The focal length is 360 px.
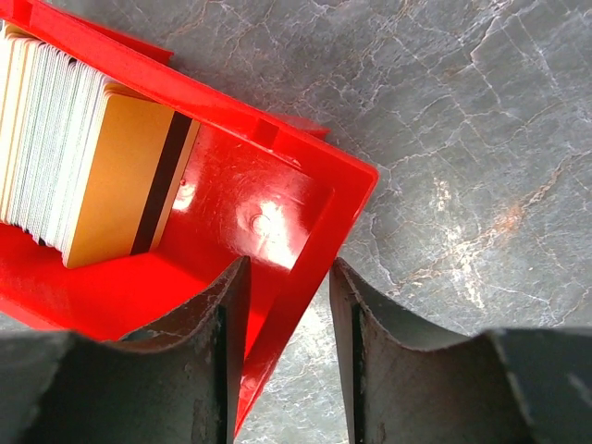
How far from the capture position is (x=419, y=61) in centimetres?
16.2

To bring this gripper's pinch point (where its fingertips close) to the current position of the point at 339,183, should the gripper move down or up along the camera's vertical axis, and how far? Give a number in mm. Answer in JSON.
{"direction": "up", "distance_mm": 29}

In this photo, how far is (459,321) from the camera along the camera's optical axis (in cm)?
18.5

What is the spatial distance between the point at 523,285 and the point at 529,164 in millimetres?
58

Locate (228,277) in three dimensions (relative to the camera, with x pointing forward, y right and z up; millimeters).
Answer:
(121, -22, -18)

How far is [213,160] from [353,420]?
0.469 feet

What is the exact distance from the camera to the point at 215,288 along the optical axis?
11.0 cm

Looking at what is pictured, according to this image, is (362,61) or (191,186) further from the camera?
(191,186)

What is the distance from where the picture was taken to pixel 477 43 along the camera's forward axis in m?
0.155

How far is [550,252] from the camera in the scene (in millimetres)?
167

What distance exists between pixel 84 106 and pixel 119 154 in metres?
0.023

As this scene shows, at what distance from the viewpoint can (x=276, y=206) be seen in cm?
19.1

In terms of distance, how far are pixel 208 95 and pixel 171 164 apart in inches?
3.34

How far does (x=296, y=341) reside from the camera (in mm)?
211

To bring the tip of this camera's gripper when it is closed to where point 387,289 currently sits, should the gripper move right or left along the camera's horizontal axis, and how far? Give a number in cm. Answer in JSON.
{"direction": "right", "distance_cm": 5.1}

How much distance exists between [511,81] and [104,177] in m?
0.181

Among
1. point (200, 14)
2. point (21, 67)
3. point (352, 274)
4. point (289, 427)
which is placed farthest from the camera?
point (289, 427)

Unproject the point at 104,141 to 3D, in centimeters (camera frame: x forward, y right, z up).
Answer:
(14.7, -7.7, 3.3)

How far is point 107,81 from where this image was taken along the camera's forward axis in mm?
137

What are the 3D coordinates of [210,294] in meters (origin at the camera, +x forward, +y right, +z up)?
(0.104, -0.024, -0.021)

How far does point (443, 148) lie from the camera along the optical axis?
0.168 m

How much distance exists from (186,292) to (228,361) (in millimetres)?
107

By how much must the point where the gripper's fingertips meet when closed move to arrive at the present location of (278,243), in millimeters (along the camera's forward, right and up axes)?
(46, -6, 7)

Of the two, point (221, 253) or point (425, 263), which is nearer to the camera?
point (425, 263)

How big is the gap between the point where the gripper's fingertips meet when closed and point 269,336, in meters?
0.032

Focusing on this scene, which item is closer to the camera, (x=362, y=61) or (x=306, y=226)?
(x=362, y=61)

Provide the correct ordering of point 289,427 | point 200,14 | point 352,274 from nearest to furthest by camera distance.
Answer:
1. point 352,274
2. point 200,14
3. point 289,427
